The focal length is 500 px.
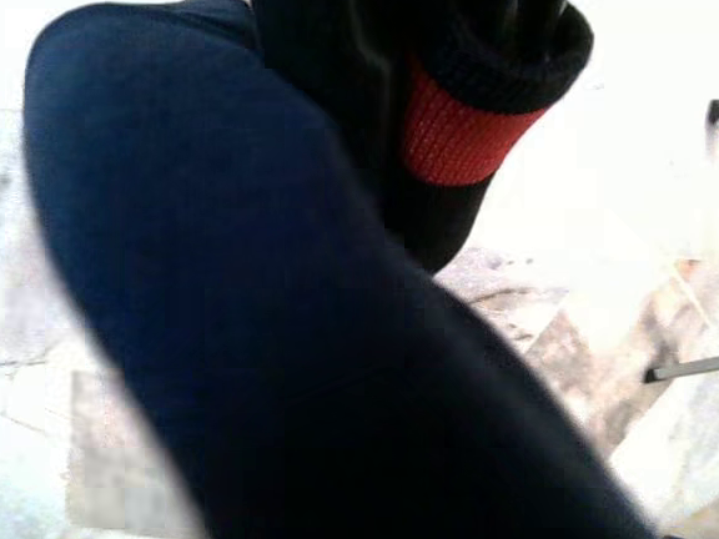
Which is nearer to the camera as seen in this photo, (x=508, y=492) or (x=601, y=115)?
(x=508, y=492)

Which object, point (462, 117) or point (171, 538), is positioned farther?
point (171, 538)

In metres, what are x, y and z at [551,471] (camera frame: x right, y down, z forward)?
(0.030, 0.032, 0.077)

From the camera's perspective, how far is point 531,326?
811 millimetres

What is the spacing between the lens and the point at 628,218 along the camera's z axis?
80.2 centimetres

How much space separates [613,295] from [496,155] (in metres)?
0.87

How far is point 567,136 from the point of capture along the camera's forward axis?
0.73 metres

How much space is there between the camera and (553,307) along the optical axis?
0.81 meters

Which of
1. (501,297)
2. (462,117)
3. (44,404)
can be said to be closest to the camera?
(462,117)

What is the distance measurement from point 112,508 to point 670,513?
1.05 m

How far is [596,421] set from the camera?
35.33 inches

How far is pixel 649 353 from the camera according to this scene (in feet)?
2.91

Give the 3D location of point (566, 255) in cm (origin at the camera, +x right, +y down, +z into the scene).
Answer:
(33.2, -2.3, 79.1)

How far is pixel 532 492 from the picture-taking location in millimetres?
74

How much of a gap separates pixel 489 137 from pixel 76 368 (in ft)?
2.38

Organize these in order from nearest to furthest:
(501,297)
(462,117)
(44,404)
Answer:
(462,117), (44,404), (501,297)

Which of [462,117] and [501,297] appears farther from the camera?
[501,297]

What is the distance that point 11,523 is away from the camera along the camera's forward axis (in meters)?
0.69

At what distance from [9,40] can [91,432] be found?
19.37 inches

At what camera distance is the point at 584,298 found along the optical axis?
82.2 centimetres

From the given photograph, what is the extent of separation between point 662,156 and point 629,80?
0.14 metres

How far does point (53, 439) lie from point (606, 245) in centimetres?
87.3

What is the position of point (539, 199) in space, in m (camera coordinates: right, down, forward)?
(0.275, -0.108, 0.752)
